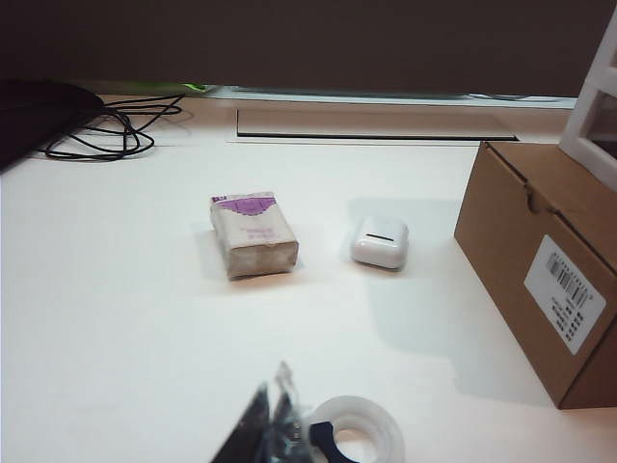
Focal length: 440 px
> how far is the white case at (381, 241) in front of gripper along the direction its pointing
22.4 cm
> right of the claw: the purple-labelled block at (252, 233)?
nope
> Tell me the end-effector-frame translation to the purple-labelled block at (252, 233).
left by 4.0 cm, down by 7.5 cm and forward by 21.2 cm
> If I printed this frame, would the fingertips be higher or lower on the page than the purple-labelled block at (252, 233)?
lower
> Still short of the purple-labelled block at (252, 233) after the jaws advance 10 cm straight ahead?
yep
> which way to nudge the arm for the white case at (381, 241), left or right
right
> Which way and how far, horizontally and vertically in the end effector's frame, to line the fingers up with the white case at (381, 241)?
right by 5.6 cm and down by 8.8 cm
